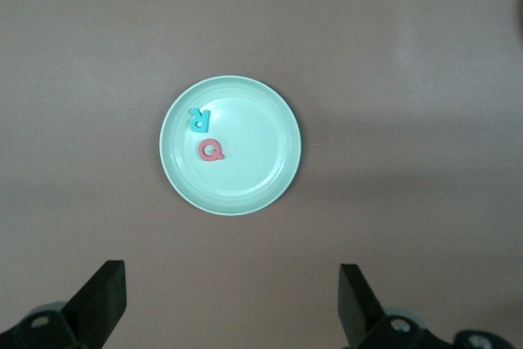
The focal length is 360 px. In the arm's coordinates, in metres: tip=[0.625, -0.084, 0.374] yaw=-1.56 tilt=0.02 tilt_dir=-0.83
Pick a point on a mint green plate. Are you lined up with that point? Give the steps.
Mint green plate: at (239, 180)
Spot straight below the gripper: (244, 168)
Gap right in the image ≈ -0.009 m
Gap up in the image ≈ -0.017 m
Image right, in the arm's axes = (cos(yaw), sin(yaw)) = (cos(-1.56), sin(-1.56)) = (0.011, -1.000)
Image up, in the arm's axes = (-sin(yaw), cos(yaw)) = (1.000, 0.011)
Move = gap right × image right + gap up × image up = -0.009 × (0.011, -1.000) + (-0.017) × (1.000, 0.011) = (-0.017, 0.009) m
New position = tip + move = (0.625, -0.084) + (-0.017, 0.009) = (0.608, -0.075) m
Length of the move = √((-0.017)² + 0.009²) = 0.019 m
Lined up (within 0.02 m)? 0.019 < 0.02, so yes
